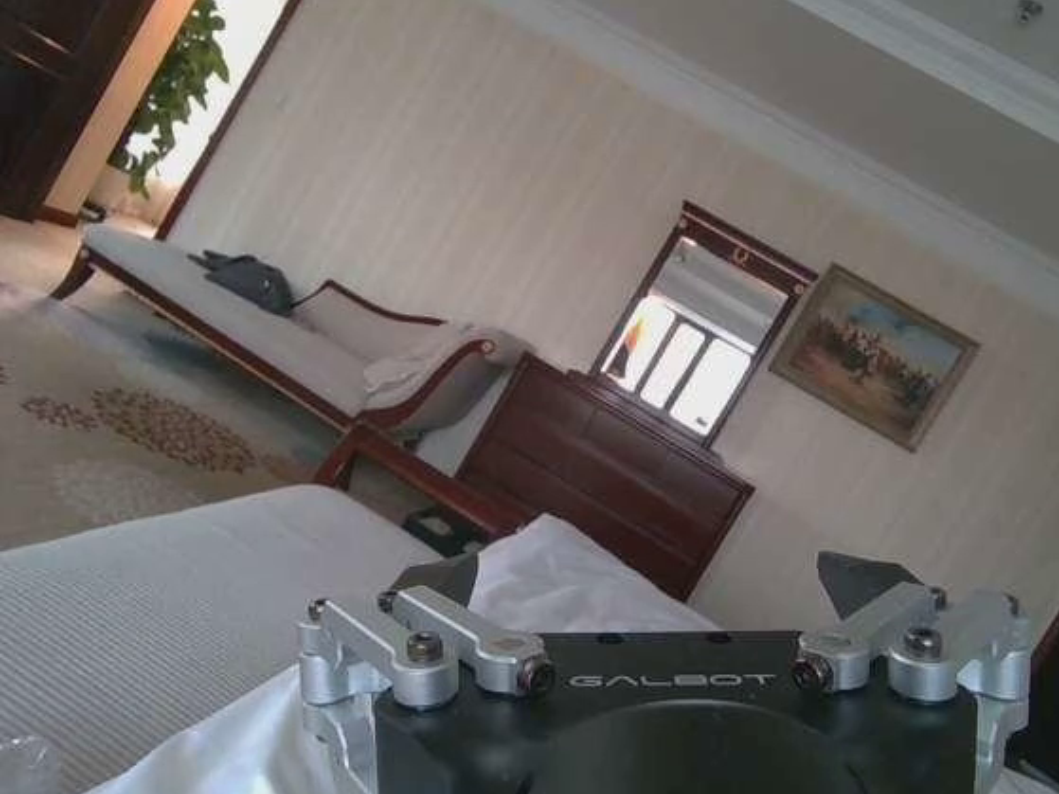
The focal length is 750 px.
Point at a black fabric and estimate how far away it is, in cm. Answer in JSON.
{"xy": [254, 281], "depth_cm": 355.5}
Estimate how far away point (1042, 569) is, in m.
3.491
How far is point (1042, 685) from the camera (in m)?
3.337
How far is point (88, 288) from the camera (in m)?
3.582
